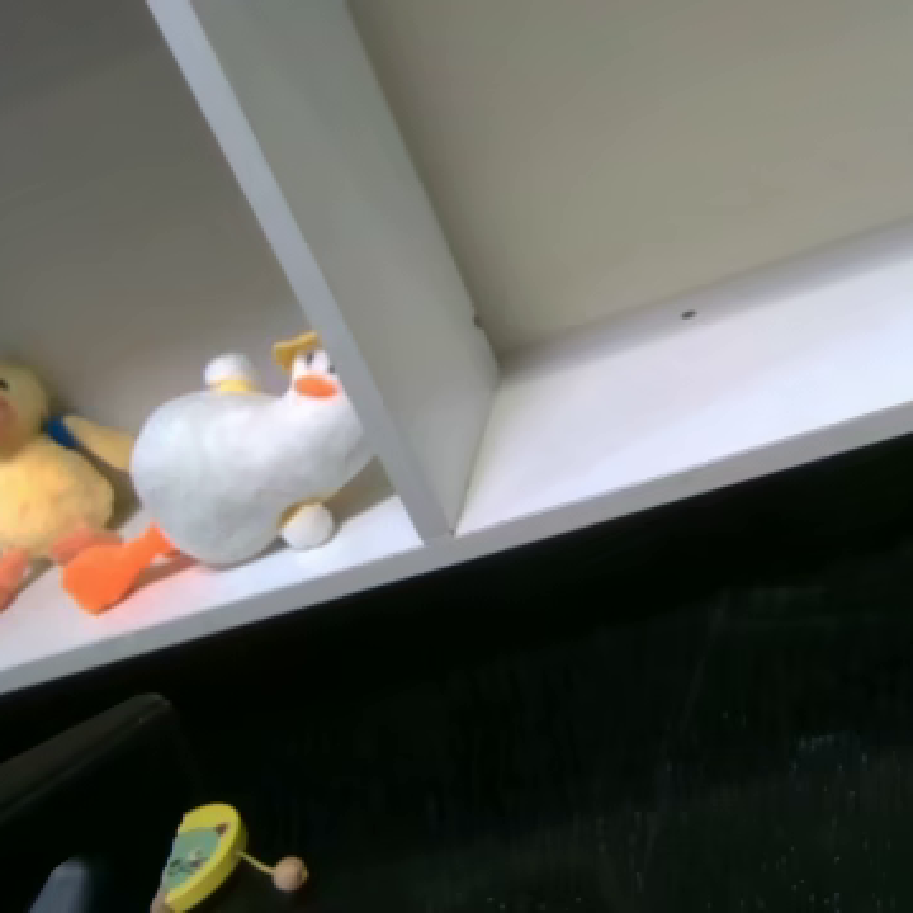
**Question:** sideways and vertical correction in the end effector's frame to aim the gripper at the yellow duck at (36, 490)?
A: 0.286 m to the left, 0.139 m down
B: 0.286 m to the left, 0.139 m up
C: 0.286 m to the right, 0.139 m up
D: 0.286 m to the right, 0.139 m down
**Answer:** A

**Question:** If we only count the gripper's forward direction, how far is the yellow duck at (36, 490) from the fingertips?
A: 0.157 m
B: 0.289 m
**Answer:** B

